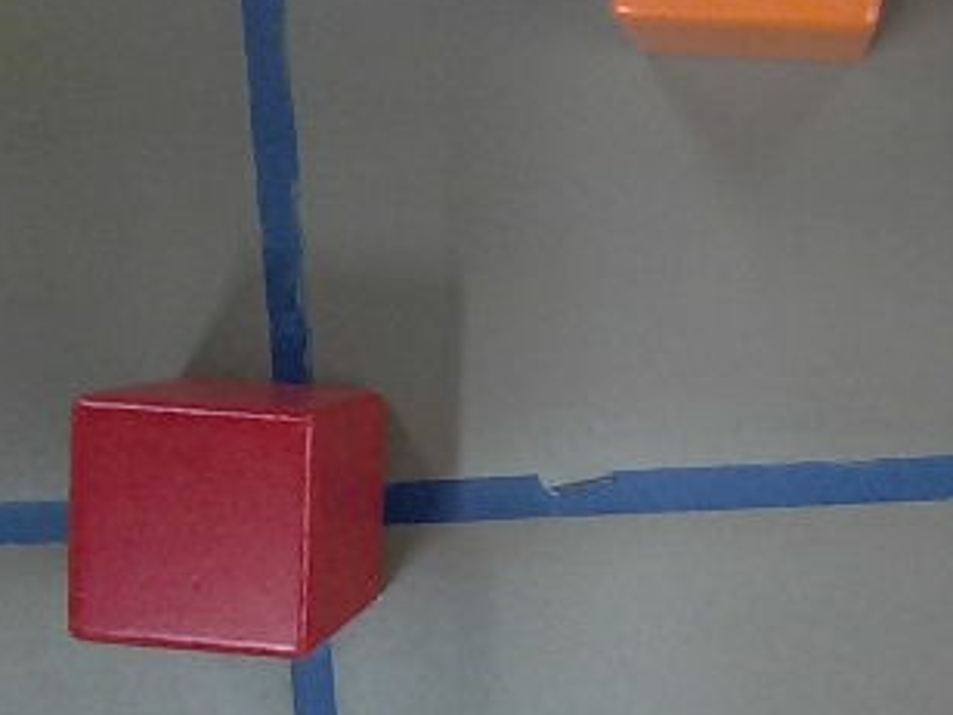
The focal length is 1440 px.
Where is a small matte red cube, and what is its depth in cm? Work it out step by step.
Location: (224, 496)
Edges: (73, 514), (383, 521)
Span in pixels = √((383 − 73)² + (521 − 514)²) = 310 px
Real span ≈ 6.3 cm
Distance from the camera = focal length × real span / span in pixels = 1440 × 6.3 / 310 = 29.3 cm
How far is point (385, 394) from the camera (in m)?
0.323
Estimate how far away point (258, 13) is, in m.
0.314
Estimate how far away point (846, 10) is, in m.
0.260
